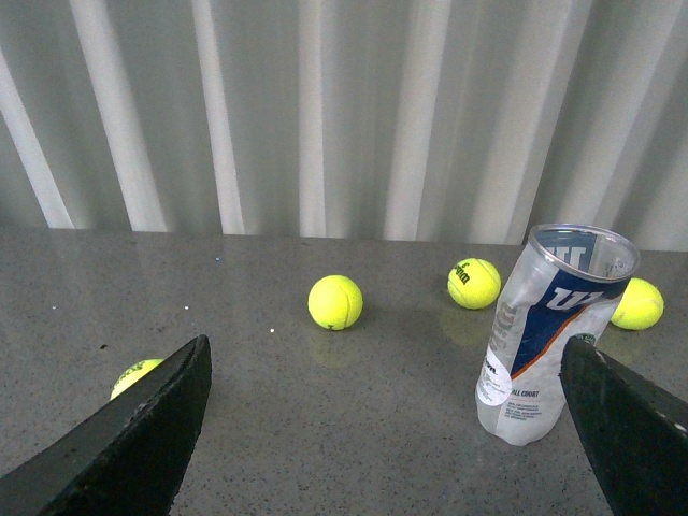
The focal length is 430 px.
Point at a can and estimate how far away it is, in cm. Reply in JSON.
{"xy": [548, 334], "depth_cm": 33.9}
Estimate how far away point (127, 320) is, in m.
0.544
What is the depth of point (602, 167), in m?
0.667
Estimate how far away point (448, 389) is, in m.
0.461
